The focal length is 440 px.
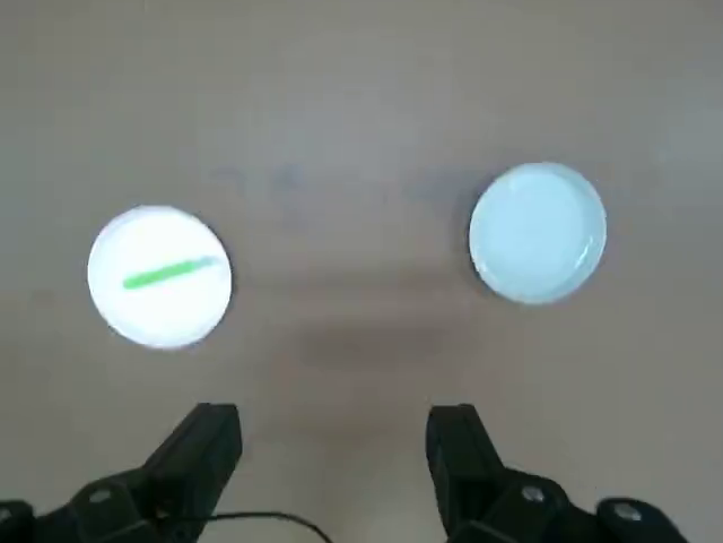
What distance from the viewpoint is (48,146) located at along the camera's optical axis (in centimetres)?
54.8

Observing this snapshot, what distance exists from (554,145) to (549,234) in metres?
0.118

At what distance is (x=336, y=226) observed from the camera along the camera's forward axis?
1.898ft

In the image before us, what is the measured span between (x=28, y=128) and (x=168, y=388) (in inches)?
14.82

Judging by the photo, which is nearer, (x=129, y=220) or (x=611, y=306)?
(x=129, y=220)

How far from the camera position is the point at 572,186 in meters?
0.574

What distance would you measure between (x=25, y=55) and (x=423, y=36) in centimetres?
48.9

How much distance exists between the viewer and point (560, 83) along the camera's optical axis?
0.563 m

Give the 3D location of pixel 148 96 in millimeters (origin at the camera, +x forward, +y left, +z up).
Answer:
(544, 272, 225)

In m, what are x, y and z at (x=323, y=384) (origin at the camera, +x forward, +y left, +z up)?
(0.608, 0.058, -0.150)

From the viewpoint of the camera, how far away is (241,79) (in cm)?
54.5

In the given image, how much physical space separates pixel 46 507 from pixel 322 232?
1.821 feet

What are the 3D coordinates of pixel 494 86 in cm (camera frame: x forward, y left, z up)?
(56.0, -16.6, 24.4)

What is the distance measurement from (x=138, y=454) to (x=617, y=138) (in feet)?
2.583

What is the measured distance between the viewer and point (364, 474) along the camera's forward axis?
0.629m

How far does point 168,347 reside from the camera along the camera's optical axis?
58.8 centimetres

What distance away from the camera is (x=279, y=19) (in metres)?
0.536

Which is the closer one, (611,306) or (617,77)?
(617,77)

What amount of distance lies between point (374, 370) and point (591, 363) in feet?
1.021

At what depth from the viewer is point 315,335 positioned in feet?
1.962

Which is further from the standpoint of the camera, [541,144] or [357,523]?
[357,523]
